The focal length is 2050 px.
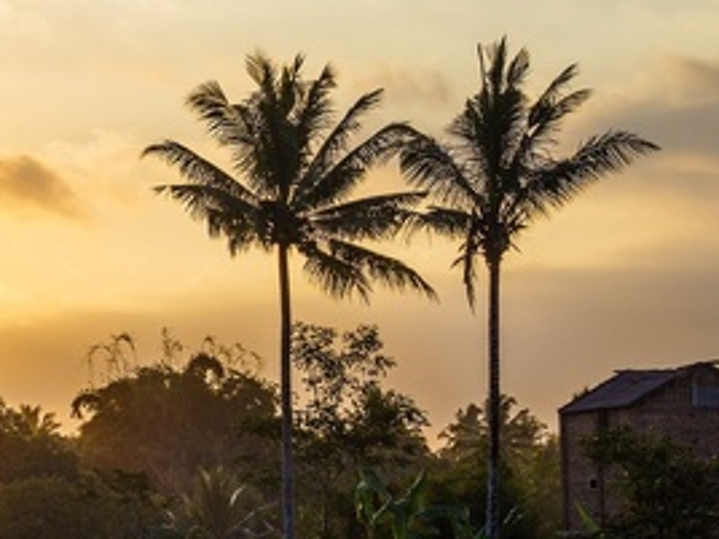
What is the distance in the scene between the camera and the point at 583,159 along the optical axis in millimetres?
48343

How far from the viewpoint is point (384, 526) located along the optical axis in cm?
5717

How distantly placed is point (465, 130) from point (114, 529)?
32.0m

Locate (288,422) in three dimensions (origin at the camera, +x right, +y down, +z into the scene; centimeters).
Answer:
(-176, 378, 5084)

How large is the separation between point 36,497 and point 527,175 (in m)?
33.7

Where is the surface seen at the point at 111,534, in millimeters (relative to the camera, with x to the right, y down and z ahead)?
(-9182, 9852, 75631)

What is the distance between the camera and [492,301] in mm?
48670

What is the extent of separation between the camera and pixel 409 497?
5120 cm

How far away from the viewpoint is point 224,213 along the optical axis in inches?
2011

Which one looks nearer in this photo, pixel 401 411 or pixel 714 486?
pixel 714 486

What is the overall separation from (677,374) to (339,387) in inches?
435

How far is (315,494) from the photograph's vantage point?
229 feet

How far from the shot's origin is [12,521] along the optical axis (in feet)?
249

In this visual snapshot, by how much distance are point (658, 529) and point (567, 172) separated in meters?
9.71

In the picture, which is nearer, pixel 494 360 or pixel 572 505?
pixel 494 360

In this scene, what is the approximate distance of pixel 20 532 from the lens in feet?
248

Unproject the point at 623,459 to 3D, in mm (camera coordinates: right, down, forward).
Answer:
(5853, 4240, 46499)

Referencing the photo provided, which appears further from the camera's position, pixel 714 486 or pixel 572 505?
pixel 572 505

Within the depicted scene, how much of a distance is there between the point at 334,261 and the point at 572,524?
707 inches

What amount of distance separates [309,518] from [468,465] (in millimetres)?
6910

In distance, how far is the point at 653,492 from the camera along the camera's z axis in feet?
141
